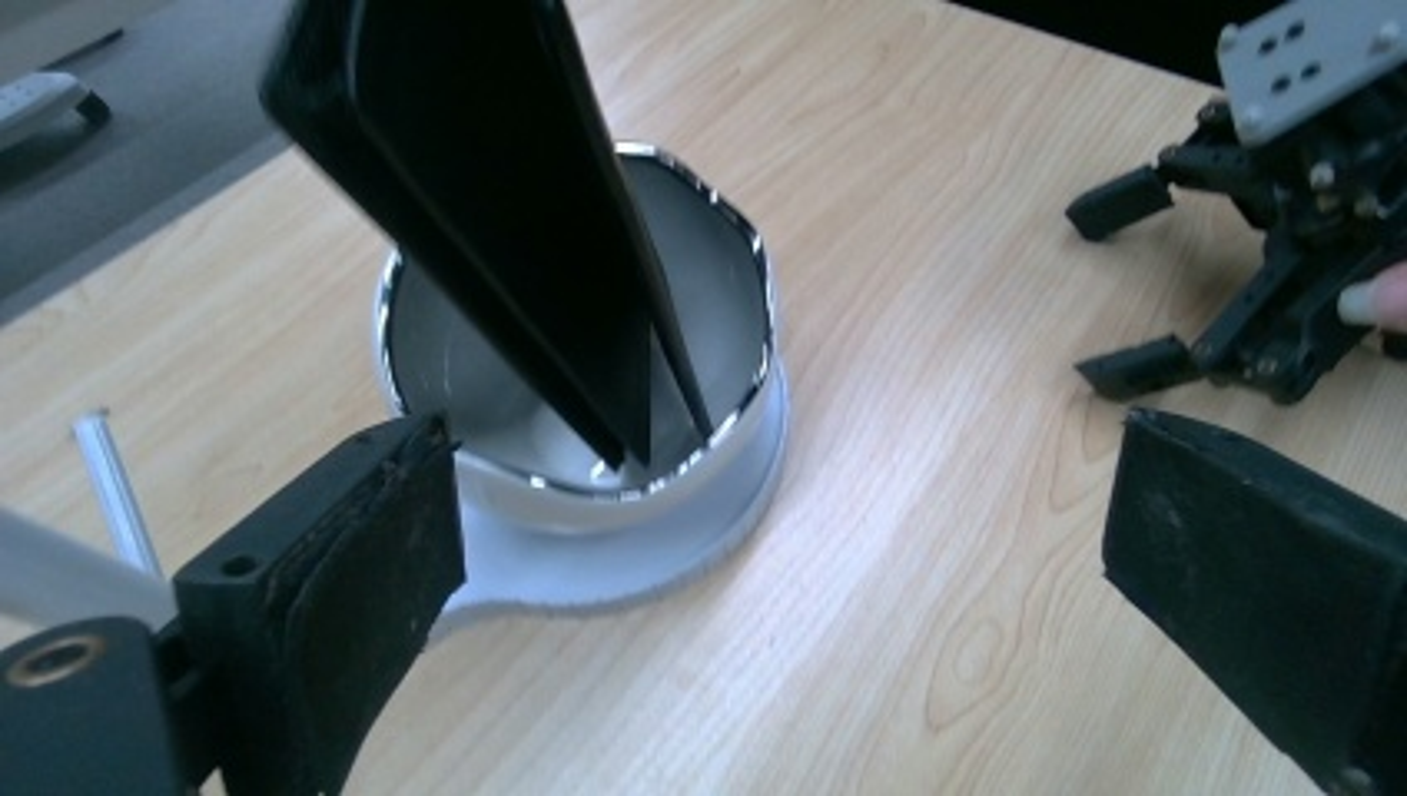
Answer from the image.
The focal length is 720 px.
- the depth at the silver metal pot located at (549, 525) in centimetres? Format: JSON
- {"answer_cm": 23.5}
